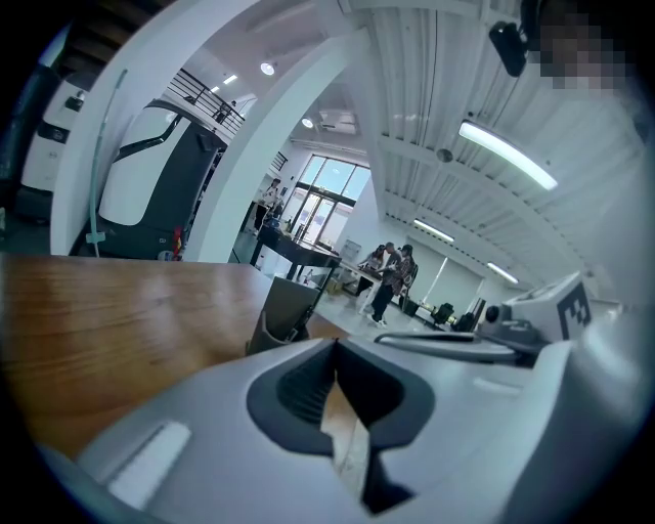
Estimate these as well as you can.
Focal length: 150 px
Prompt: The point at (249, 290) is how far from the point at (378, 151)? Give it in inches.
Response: 105.0

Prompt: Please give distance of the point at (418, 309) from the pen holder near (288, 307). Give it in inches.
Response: 209.7

